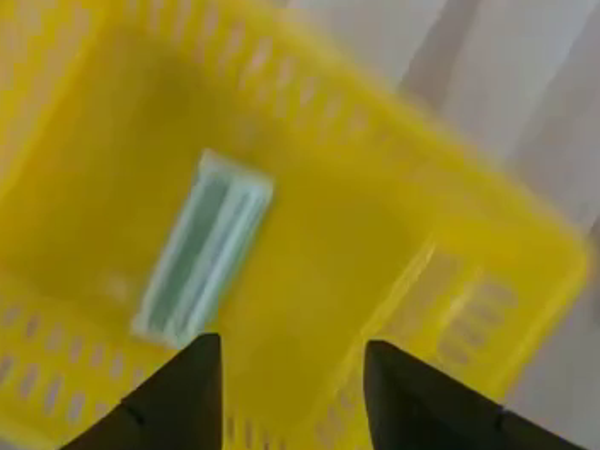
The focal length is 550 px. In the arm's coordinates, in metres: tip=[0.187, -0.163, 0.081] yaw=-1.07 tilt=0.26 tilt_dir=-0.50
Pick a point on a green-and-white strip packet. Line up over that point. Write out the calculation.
Green-and-white strip packet: at (229, 200)
Going straight down, the gripper lands at: (235, 280)
Gap right in the image ≈ -0.002 m
Gap up in the image ≈ 0.026 m
Image right, in the arm's axes = (cos(yaw), sin(yaw)) = (cos(-1.07), sin(-1.07)) = (0.480, -0.877)
Image up, in the arm's axes = (-sin(yaw), cos(yaw)) = (0.877, 0.480)
Move = gap right × image right + gap up × image up = -0.002 × (0.480, -0.877) + 0.026 × (0.877, 0.480) = (0.022, 0.014) m
Target = tip + move = (0.187, -0.163) + (0.022, 0.014) = (0.209, -0.149) m
Distance to move = √(0.022² + 0.014²) = 0.026 m
Lined up already (within 0.02 m)? 0.026 ≥ 0.02, so no
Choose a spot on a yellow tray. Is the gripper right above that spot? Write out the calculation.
Yellow tray: at (118, 63)
Going straight down, the gripper lands at: (235, 280)
Gap right in the image ≈ -0.033 m
Gap up in the image ≈ 0.066 m
Image right, in the arm's axes = (cos(yaw), sin(yaw)) = (cos(-1.07), sin(-1.07)) = (0.480, -0.877)
Image up, in the arm's axes = (-sin(yaw), cos(yaw)) = (0.877, 0.480)
Move = gap right × image right + gap up × image up = -0.033 × (0.480, -0.877) + 0.066 × (0.877, 0.480) = (0.042, 0.061) m
Target = tip + move = (0.187, -0.163) + (0.042, 0.061) = (0.229, -0.102) m
Distance to move = √(0.042² + 0.061²) = 0.074 m
Lined up (within 0.02 m)? 0.074 ≥ 0.02, so no
